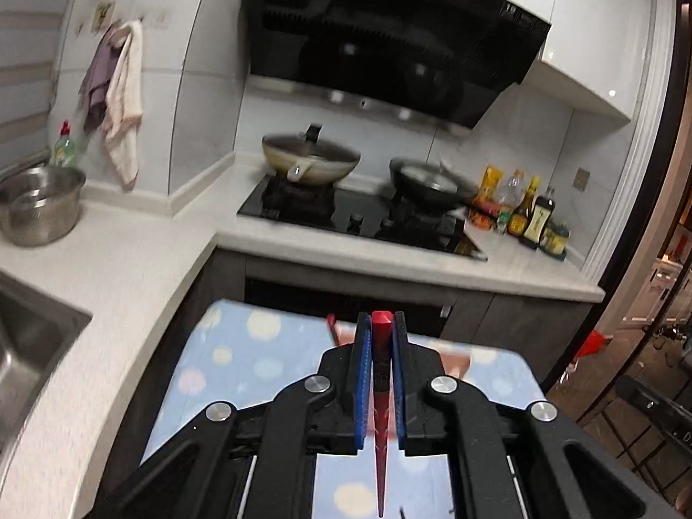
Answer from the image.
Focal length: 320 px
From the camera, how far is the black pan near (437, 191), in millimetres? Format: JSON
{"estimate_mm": 967}
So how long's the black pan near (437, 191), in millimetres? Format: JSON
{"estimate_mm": 285}
